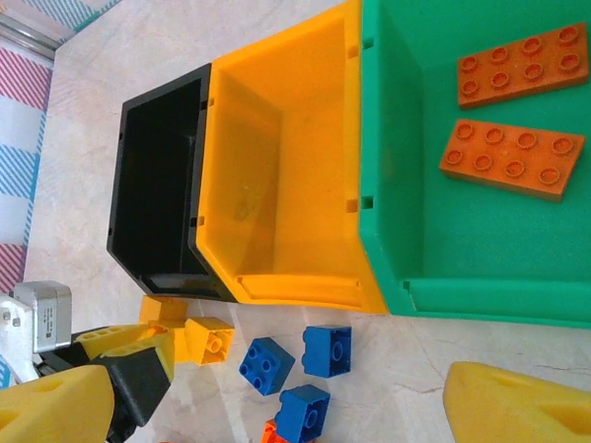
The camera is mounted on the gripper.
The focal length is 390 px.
Which side of the frame should the arm head for if it wants to touch the orange brick at pixel (548, 61): left or right?
1. left
2. right
2
Suppose the robot spins its wrist half a turn around the camera's viewing axis. Would the blue lego at pixel (267, 364) then appear right or left of the orange brick at pixel (548, 61)?
1. right
2. left
1
